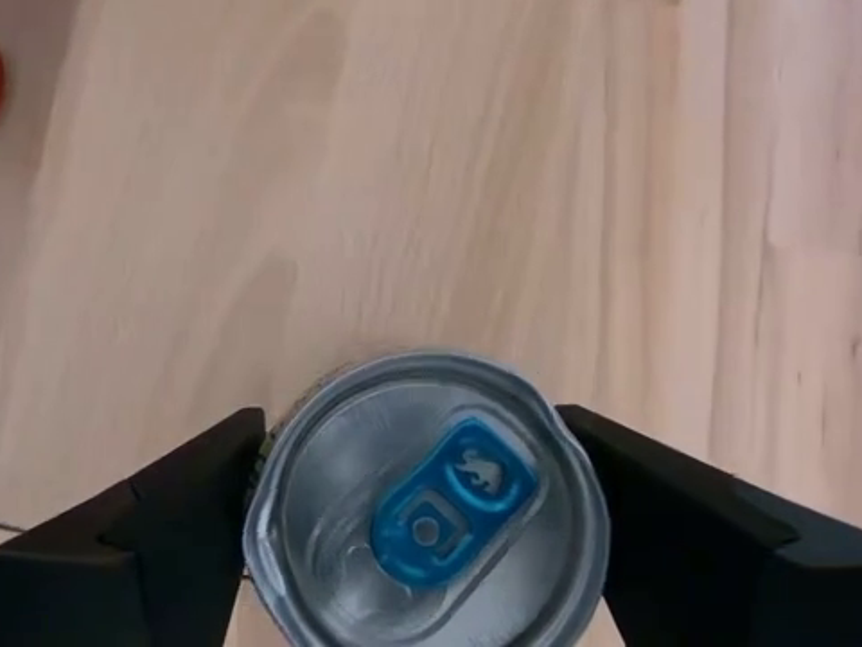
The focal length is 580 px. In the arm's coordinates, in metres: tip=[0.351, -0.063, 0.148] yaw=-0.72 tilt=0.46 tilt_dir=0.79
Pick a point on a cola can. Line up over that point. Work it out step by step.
Cola can: pixel (426, 538)
Spot straight below the gripper: (416, 426)
Offset right in the image ~ -0.003 m
Offset up in the image ~ -0.012 m
Image right, in the arm's axes = (cos(yaw), sin(yaw)) = (cos(-0.72), sin(-0.72)) = (0.752, -0.659)
Image up, in the arm's axes = (-sin(yaw), cos(yaw)) = (0.659, 0.752)
Move = offset right * image right + offset up * image up = -0.003 * (0.752, -0.659) + (-0.012) * (0.659, 0.752) = (-0.010, -0.007) m
Goal = tip + move = (0.351, -0.063) + (-0.010, -0.007) = (0.341, -0.070) m
Length of the move = sqrt((-0.010)**2 + (-0.007)**2) = 0.012 m
Lined up before the move (within 0.02 m)? 0.012 < 0.02, so yes
